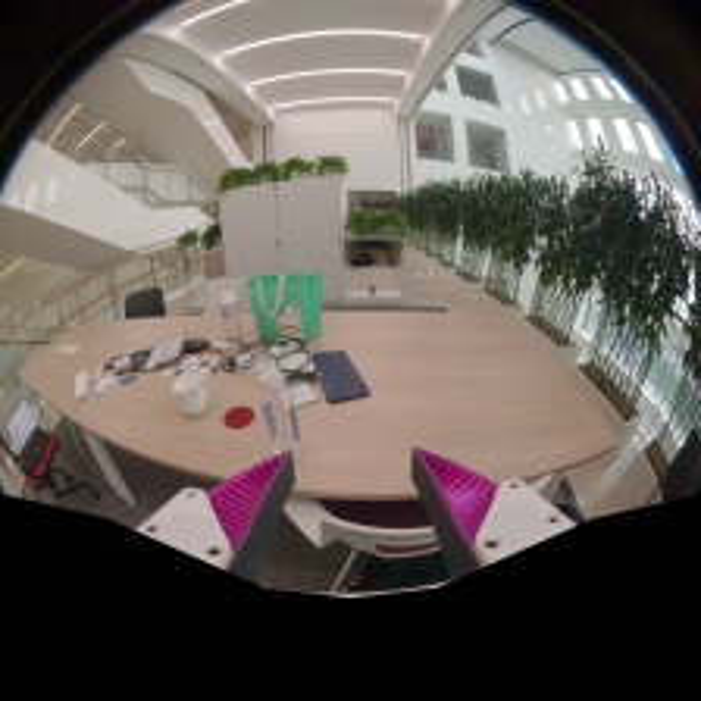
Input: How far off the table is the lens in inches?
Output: 18.8 in.
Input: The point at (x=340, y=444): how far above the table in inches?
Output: 0.0 in.
